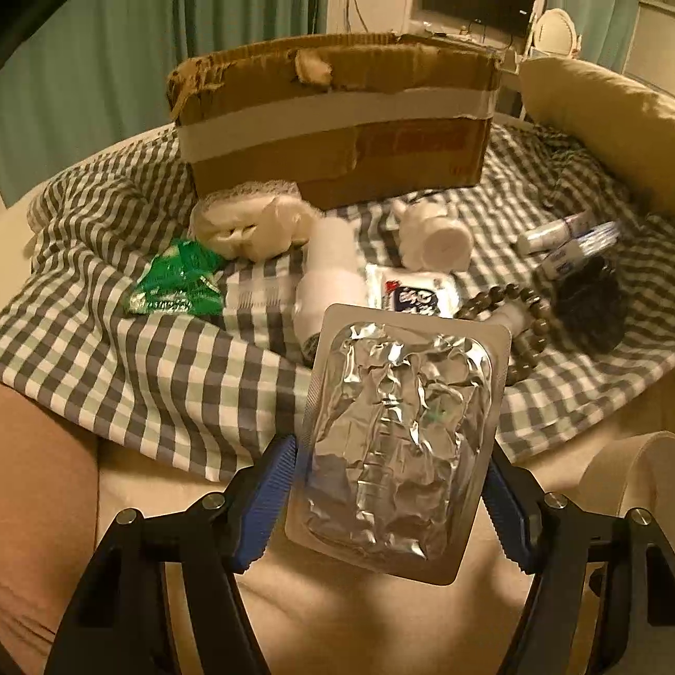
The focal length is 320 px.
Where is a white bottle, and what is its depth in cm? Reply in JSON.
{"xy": [325, 280], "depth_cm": 16.5}
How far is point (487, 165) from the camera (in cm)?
33.5
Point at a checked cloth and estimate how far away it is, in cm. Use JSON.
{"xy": [151, 373], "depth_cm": 13.4}
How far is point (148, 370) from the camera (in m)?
0.13
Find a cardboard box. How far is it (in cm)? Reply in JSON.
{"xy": [338, 135], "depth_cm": 18.9}
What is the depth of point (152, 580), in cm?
5.1
